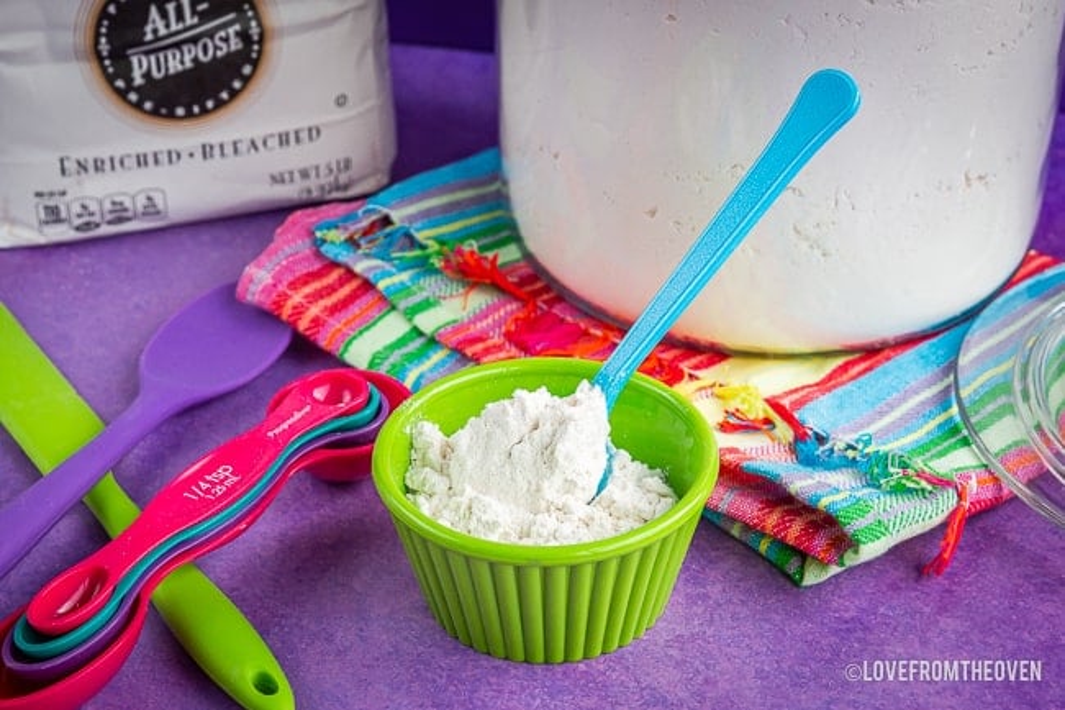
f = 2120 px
The green ramekin at pixel (564, 574) is roughly 8.2 centimetres across.
Along its longest axis, the pile of flour at pixel (531, 473) measures 7.1 centimetres.
The straight-line distance between the striped kitchen towel at pixel (769, 412) and the green ramekin at pixel (564, 574) is 12.8 centimetres.
